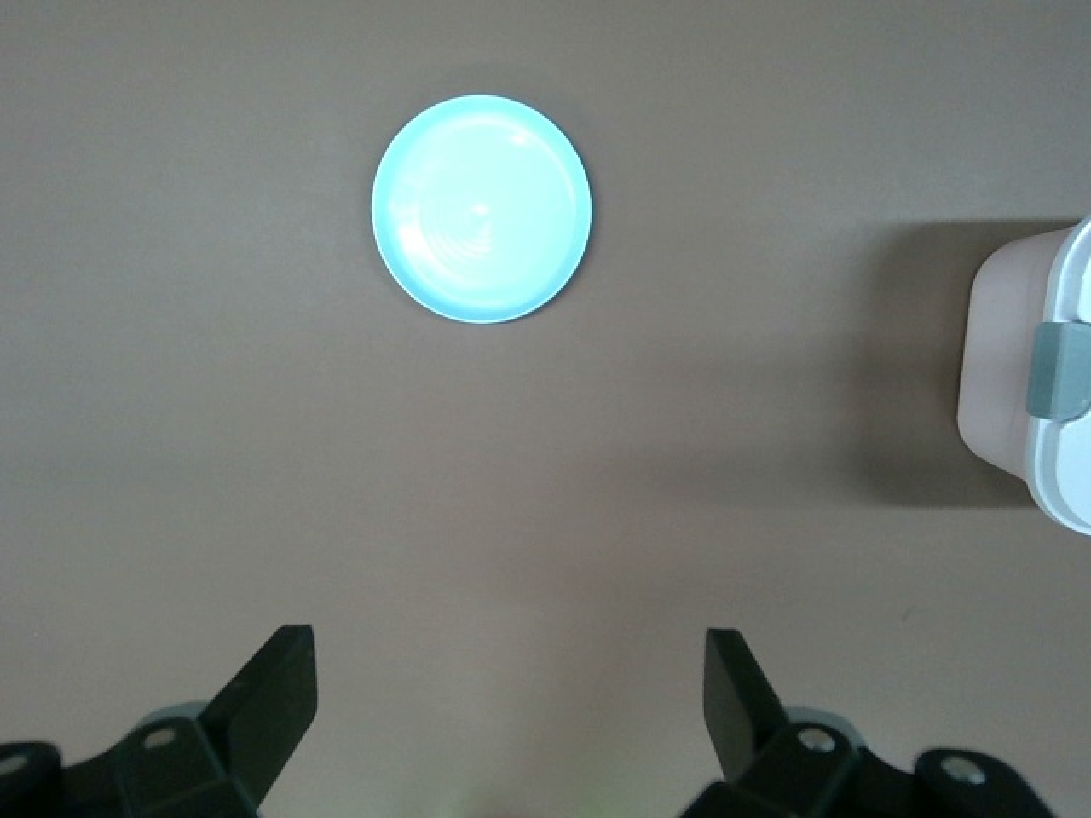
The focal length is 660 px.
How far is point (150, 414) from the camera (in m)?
0.609
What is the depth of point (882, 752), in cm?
66.3
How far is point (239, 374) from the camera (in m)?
0.601
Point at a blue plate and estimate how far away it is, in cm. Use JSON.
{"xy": [483, 191], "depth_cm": 56.5}
